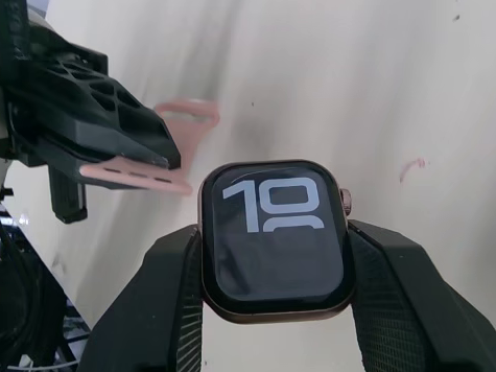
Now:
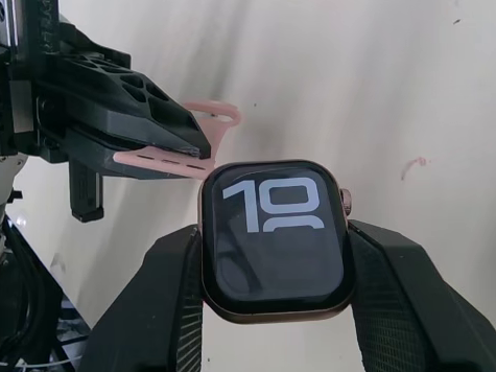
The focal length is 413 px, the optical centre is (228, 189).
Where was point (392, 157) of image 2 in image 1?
[382, 158]
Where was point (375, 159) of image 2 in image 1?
[366, 160]
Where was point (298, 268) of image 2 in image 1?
moved
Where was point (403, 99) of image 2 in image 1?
[394, 100]
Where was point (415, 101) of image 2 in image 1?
[405, 102]
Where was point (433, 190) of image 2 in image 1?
[423, 192]
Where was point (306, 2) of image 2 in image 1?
[298, 1]
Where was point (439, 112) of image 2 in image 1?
[429, 113]
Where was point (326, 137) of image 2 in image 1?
[318, 138]
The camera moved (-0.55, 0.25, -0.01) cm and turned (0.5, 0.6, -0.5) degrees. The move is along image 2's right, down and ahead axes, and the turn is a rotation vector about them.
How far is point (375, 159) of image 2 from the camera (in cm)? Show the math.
Match in image 1: (366, 160)
Lens distortion: small
With the camera's turn undone = (366, 160) rotated by (-0.5, -0.6, 0.5) degrees = (361, 165)
Disparity in x = 361 - 375 = -14 px
Pixels from centre = 361 - 228 = 133 px
Depth = (focal length * move right - pixels from centre * move ahead) / disparity = (413 * (-0.55) - 133 * (-0.01)) / (-14) = (-227.15 - (-1.33)) / (-14) = -225.82 / (-14) = 16.1 cm
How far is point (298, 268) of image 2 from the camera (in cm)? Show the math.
Match in image 1: it moved, so can't triangulate
Depth by eye ≈ 8.8 cm
